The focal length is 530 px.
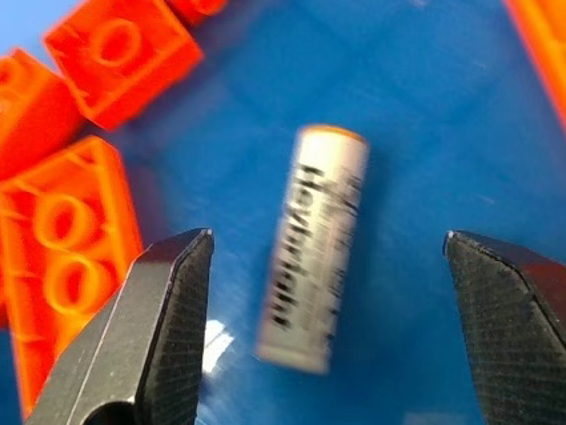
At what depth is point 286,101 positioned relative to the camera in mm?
136

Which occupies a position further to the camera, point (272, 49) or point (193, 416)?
point (272, 49)

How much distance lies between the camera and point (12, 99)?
5.04 inches

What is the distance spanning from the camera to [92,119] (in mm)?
131

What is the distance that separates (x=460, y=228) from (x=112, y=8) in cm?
10.4

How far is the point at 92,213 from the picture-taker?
0.124 metres

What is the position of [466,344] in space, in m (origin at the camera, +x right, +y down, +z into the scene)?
(0.034, 0.025, 0.099)

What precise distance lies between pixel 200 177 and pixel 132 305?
0.228ft

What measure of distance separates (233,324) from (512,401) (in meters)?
0.063

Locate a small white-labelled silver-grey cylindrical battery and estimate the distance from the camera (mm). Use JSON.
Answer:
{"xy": [312, 245], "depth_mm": 111}

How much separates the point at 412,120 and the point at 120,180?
7.2cm

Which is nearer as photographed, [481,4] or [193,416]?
[193,416]

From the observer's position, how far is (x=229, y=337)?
0.400 feet

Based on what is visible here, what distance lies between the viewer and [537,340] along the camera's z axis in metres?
0.071

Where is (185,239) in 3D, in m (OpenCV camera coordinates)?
(-0.018, 0.005, 0.095)

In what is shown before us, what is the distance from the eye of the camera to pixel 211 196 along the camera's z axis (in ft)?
0.441

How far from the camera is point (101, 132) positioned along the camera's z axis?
5.75 inches
